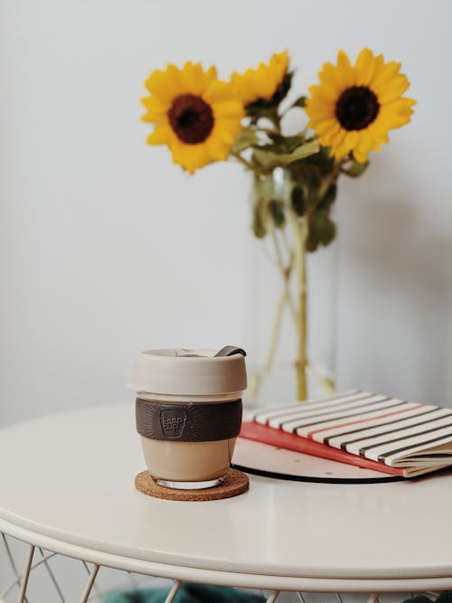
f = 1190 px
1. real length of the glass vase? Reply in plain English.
10.1 inches.
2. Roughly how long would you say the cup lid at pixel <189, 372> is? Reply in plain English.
Somewhere around 3.3 inches.
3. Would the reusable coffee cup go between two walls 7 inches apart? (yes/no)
Yes
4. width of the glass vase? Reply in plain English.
Roughly 3.9 inches.
